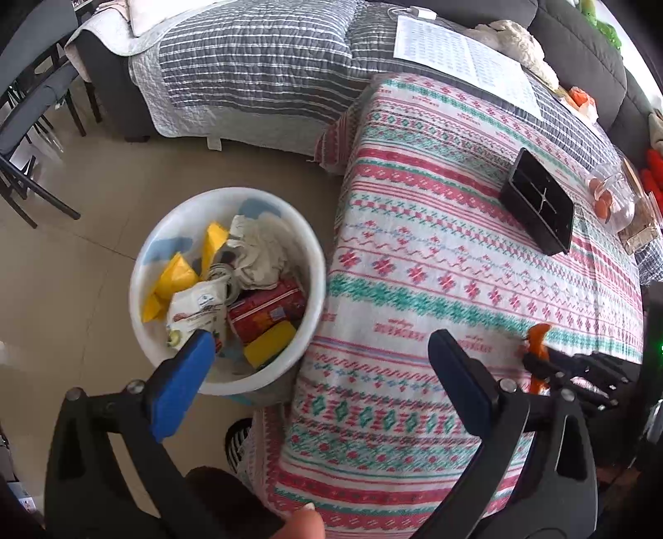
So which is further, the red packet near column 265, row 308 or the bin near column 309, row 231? the red packet
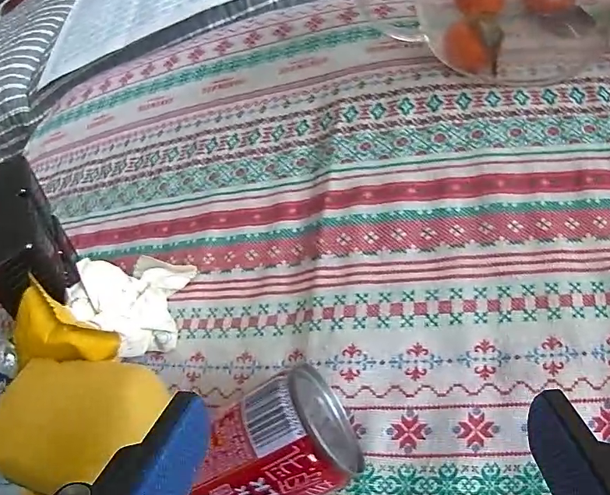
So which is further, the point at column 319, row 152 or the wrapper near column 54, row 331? the point at column 319, row 152
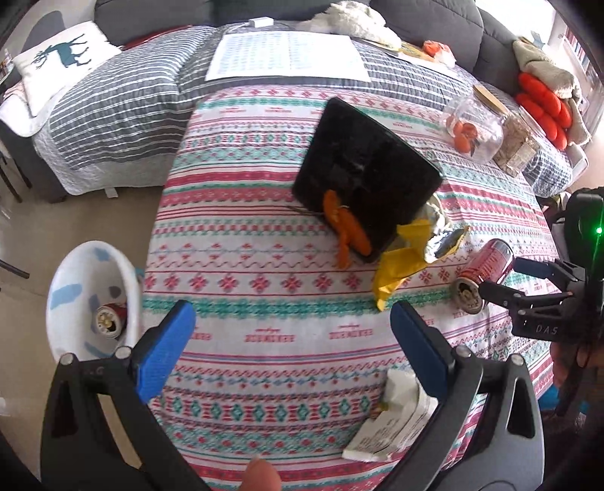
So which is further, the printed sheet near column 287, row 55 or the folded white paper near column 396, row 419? the printed sheet
